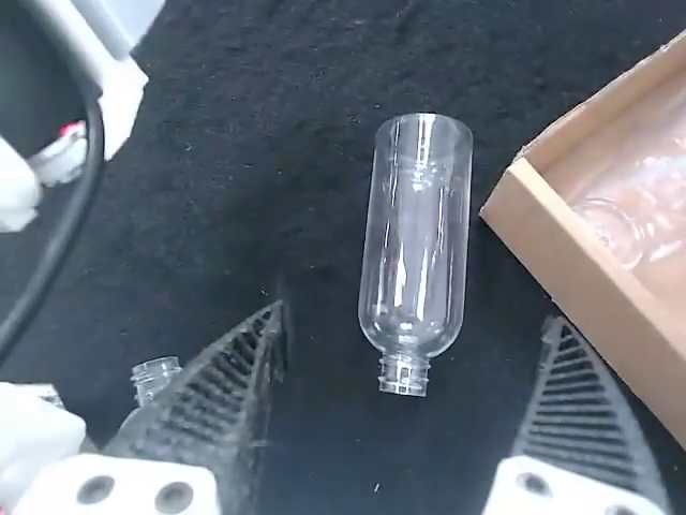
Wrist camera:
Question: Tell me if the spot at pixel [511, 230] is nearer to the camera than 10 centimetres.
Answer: nope

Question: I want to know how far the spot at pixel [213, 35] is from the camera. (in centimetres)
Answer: 26 centimetres

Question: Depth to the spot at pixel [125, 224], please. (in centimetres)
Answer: 24 centimetres

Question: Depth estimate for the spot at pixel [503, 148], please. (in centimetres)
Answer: 23 centimetres

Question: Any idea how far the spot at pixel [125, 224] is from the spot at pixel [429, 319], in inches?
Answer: 6 inches

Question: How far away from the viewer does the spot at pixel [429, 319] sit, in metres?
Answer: 0.19 metres

